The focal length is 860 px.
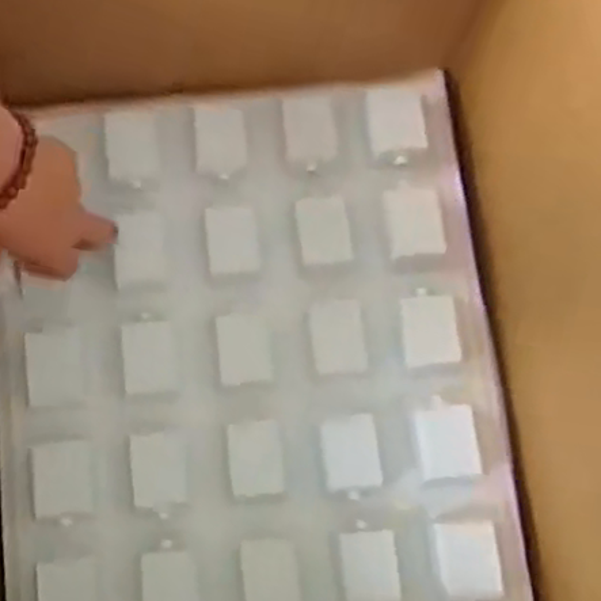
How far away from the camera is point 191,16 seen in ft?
2.11

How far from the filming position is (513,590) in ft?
1.93

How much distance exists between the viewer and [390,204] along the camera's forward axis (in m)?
0.65

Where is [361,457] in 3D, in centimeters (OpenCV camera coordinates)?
(4.1, 10.7, 58.6)

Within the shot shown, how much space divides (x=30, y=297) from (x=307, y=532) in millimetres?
262

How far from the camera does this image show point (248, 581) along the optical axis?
1.860ft

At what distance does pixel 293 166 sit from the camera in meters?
0.67

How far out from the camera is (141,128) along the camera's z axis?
0.67 m

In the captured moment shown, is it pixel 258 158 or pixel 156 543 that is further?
pixel 258 158

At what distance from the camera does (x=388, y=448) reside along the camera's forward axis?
2.019 ft

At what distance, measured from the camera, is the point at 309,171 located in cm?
67.1

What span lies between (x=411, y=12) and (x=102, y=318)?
305 mm

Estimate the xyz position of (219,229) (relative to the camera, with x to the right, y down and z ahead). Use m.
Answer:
(-0.059, -0.050, 0.634)

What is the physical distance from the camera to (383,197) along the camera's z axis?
25.70 inches

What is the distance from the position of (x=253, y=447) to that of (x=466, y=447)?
5.73 inches

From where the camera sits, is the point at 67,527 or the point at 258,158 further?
the point at 258,158

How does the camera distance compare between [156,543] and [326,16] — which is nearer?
[156,543]

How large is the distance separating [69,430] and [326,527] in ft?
0.62

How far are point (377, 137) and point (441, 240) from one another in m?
0.10

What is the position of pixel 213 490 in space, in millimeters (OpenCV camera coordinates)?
(-60, 133, 595)

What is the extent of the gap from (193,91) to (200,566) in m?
0.38
